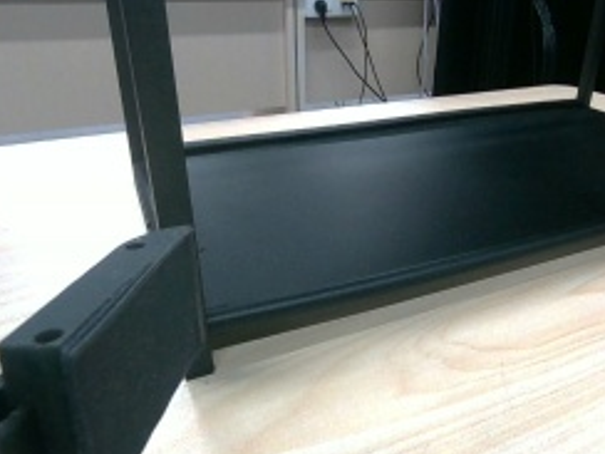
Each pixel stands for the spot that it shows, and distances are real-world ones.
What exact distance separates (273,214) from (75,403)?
7.96 inches

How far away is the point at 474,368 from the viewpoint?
0.608 ft

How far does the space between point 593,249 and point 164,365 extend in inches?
9.08

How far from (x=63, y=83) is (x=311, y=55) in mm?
687

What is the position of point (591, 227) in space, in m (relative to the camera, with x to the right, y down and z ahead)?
(0.135, 0.000, 0.236)

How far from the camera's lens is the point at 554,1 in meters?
1.230

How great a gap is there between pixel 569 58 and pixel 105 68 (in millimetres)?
1178

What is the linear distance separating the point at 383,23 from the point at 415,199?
1.573 m

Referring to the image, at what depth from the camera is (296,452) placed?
0.163 m

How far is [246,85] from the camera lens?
1.603m

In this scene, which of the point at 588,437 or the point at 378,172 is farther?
the point at 378,172

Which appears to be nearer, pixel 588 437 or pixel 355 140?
pixel 588 437

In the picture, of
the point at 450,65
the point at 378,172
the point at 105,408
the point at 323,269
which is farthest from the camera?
the point at 450,65

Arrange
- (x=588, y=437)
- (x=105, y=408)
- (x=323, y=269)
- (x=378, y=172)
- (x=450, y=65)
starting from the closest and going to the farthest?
1. (x=105, y=408)
2. (x=588, y=437)
3. (x=323, y=269)
4. (x=378, y=172)
5. (x=450, y=65)

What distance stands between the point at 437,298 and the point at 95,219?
191 mm

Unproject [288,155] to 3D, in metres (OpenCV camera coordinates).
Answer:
(-0.008, -0.044, 0.336)

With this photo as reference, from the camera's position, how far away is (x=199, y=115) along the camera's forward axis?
5.255 feet

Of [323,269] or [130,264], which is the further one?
[323,269]

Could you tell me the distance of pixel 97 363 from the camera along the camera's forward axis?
0.225ft

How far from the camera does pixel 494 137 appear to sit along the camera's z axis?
0.362 metres

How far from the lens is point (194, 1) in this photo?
145.2cm

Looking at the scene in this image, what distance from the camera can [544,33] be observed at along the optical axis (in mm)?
1242

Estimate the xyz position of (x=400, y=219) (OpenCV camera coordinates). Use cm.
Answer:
(4.8, -0.4, 26.1)
